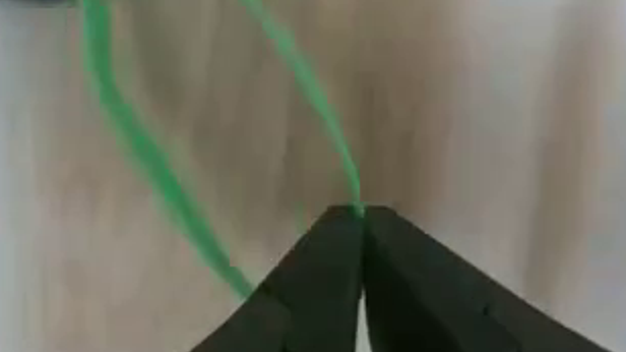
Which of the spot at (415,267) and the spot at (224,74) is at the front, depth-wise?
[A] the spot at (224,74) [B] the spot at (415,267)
[B]
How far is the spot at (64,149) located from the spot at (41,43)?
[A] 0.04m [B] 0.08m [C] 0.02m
[C]
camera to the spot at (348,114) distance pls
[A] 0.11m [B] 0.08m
[A]
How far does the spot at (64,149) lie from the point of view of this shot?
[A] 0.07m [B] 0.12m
[B]
